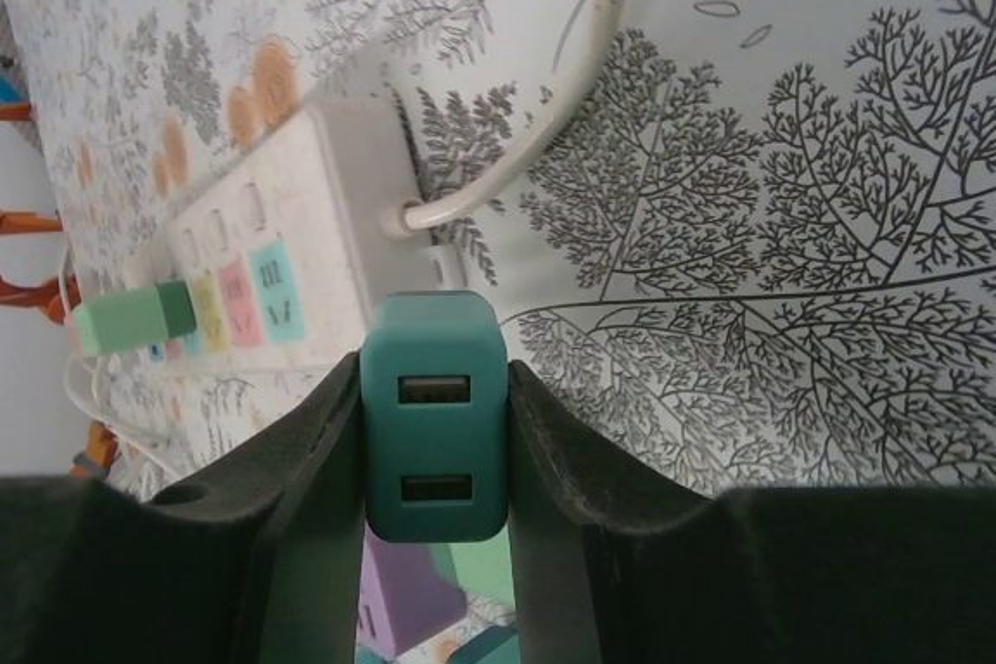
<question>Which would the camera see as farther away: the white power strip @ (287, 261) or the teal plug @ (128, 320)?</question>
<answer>The teal plug</answer>
